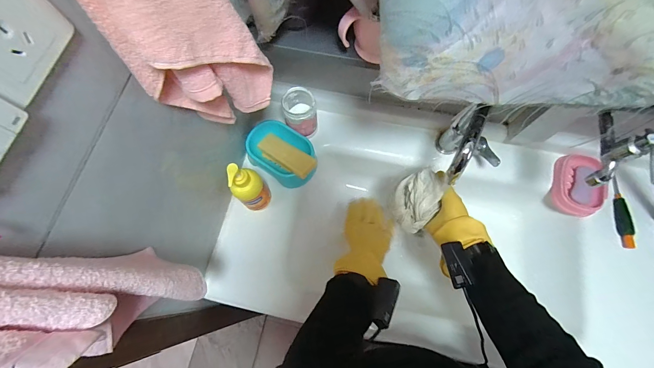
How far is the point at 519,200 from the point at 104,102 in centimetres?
82.1

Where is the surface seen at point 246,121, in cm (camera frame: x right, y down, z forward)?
(-17.3, -13.5, 65.1)

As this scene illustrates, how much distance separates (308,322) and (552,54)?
0.428m

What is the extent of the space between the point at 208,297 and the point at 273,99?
443 mm

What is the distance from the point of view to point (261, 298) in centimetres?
63.6

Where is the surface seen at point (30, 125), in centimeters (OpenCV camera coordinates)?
(-23.4, -4.6, 24.0)

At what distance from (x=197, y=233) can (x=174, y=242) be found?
77mm

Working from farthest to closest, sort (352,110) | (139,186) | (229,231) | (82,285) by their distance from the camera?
1. (352,110)
2. (229,231)
3. (139,186)
4. (82,285)

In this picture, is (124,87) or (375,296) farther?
(375,296)

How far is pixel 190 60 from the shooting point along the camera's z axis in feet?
0.967

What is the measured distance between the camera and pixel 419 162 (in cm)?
71.5

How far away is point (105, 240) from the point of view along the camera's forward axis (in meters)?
0.345

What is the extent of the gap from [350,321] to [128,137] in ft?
1.260

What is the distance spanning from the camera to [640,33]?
26.9 centimetres

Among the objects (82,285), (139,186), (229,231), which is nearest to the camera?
(82,285)

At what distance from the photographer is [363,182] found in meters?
0.823

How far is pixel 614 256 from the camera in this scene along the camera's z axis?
633 mm

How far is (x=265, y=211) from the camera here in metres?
0.701

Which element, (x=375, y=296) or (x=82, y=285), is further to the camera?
(x=375, y=296)

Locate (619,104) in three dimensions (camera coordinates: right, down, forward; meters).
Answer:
(0.330, -0.090, 0.343)

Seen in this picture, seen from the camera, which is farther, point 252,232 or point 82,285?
point 252,232

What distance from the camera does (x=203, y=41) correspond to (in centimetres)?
31.1
